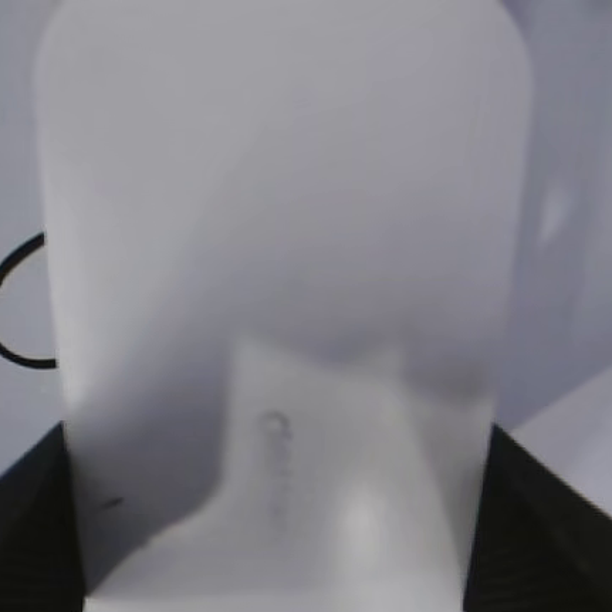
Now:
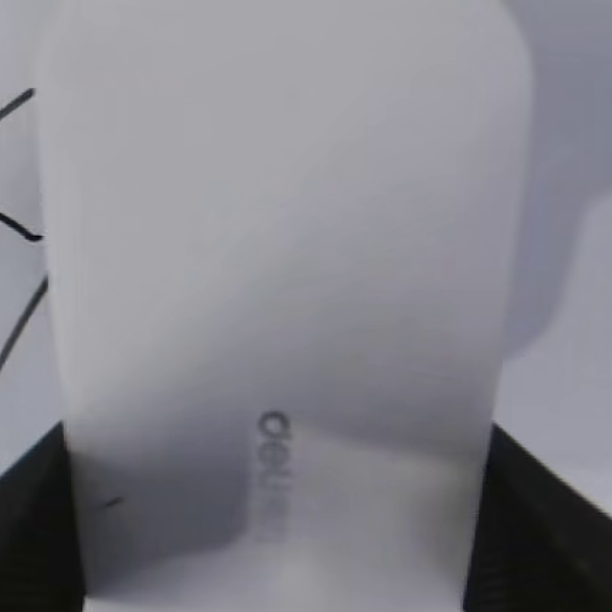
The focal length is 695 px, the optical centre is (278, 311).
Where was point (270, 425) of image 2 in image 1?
moved
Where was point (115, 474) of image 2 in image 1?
moved
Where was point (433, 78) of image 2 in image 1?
out of view
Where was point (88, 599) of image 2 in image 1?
moved
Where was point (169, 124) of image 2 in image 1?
out of view
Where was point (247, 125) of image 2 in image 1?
out of view
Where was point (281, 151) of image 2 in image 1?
out of view
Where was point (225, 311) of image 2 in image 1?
out of view
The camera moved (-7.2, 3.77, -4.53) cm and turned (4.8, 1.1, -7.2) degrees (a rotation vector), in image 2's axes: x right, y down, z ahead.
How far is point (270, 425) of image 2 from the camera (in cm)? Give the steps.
In image 1: it moved, so can't triangulate
Depth: about 9.8 cm
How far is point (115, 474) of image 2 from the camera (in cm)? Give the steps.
In image 1: it moved, so can't triangulate
Depth: about 10.3 cm
